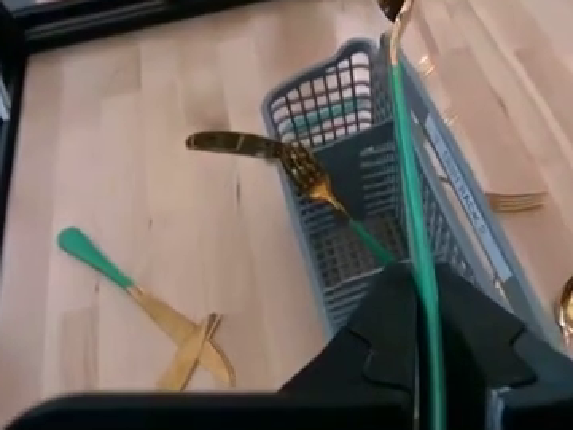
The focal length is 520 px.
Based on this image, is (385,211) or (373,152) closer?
(373,152)

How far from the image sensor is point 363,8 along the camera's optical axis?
2.107ft

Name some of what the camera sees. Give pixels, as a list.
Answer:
- teal-handled spoon (393, 15)

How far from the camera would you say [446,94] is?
0.545 m

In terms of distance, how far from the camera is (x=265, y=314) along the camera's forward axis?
0.455 meters

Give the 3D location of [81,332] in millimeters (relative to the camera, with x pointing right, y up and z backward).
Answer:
(-173, -101, -482)

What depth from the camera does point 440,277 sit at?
9.2 cm

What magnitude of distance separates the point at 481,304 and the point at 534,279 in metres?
0.387

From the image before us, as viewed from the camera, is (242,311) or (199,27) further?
(199,27)

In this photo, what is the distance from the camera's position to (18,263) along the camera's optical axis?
0.536m

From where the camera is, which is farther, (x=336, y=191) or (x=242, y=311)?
(x=242, y=311)

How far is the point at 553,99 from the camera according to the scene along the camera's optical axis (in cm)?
51.3

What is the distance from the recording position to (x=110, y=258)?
0.516m

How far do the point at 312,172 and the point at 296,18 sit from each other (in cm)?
35.4

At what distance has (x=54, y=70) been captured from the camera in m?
0.680

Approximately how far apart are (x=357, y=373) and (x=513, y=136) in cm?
50.1

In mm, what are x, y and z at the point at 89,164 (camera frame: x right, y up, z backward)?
(-203, 53, -585)
